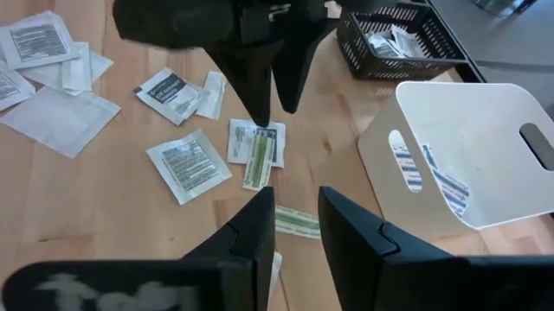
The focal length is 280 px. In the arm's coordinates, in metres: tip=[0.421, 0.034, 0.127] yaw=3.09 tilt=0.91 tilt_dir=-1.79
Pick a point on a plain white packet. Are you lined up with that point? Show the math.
Plain white packet: at (61, 117)
Going straight down, the gripper lands at: (251, 262)
Offset right in the image ≈ -0.170 m
Offset up in the image ≈ 0.106 m
Image right, in the arm's axes = (cos(yaw), sin(yaw)) = (cos(3.09), sin(3.09)) = (-0.999, 0.052)
Image up, in the arm's axes = (-sin(yaw), cos(yaw)) = (-0.052, -0.999)
Move = offset right * image right + offset up * image up = -0.170 * (-0.999, 0.052) + 0.106 * (-0.052, -0.999) = (0.164, -0.115) m
New position = tip + move = (0.421, 0.034) + (0.164, -0.115) = (0.585, -0.081) m
Distance to move = sqrt(0.164^2 + (-0.115)^2) = 0.200 m
Lined up (within 0.02 m)? 0.200 >= 0.02, so no
